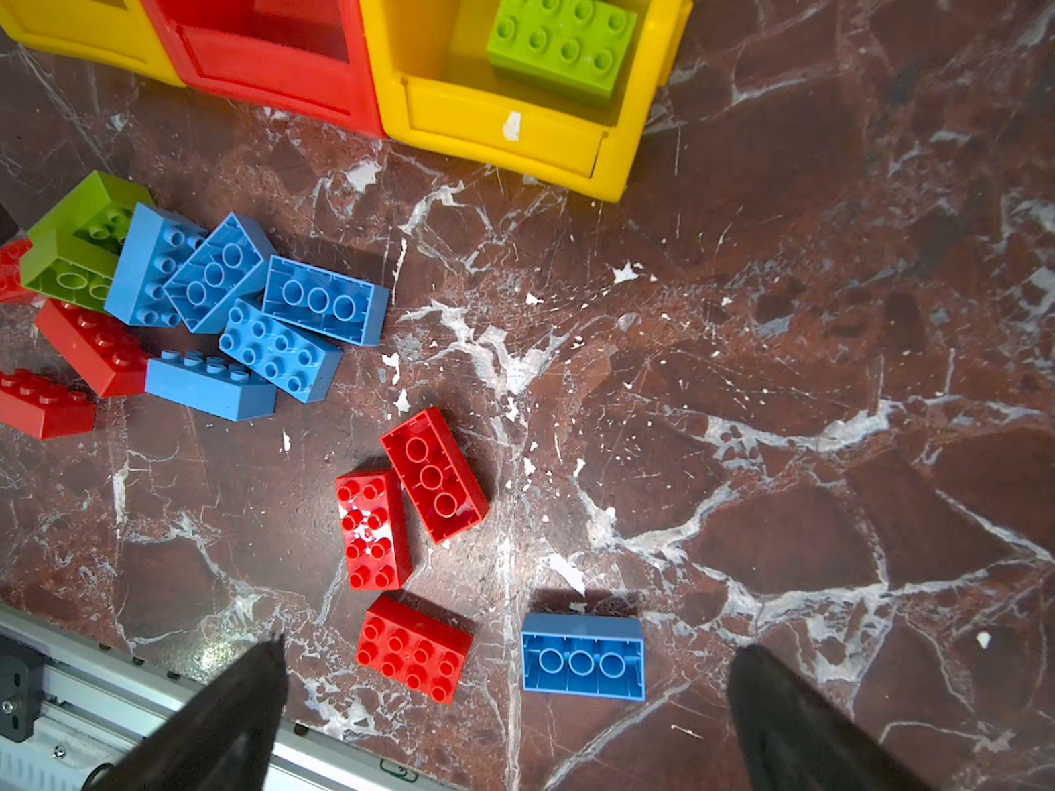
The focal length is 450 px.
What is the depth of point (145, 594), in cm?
32.6
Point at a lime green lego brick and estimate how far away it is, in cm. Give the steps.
Position in the image: (68, 269)
Opposite edges: (58, 299), (78, 237)
Size in pixels = sqrt((78 - 58)**2 + (299 - 237)**2) = 65 px
Actual size ~ 3.8 cm
Depth = focal length * actual size / size in pixels = 450 * 3.8 / 65 = 26.3 cm
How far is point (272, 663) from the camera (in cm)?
8.9
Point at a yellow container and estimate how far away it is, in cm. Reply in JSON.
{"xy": [452, 107], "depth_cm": 20.3}
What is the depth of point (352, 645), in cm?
29.5
